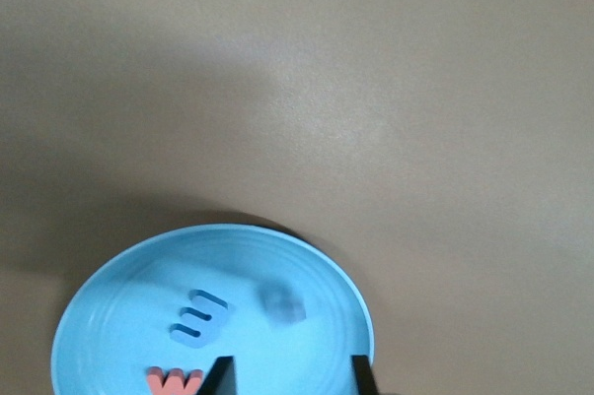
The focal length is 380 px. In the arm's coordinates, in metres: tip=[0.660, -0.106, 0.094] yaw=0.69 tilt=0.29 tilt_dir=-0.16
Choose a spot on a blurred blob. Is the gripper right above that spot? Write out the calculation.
Blurred blob: pixel (283, 302)
Going straight down, the gripper lands at: (273, 282)
Error right in the image: about 0.007 m
Error up in the image: about -0.017 m
Image right, in the arm's axes = (cos(yaw), sin(yaw)) = (cos(0.69), sin(0.69)) = (0.771, 0.637)
Image up, in the arm's axes = (-sin(yaw), cos(yaw)) = (-0.637, 0.771)
Move = error right * image right + error up * image up = 0.007 * (0.771, 0.637) + (-0.017) * (-0.637, 0.771) = (0.016, -0.009) m
Target = tip + move = (0.660, -0.106) + (0.016, -0.009) = (0.676, -0.115) m
Distance to move = sqrt(0.016^2 + (-0.009)^2) = 0.018 m
Lined up (within 0.02 m)? 0.018 < 0.02, so yes
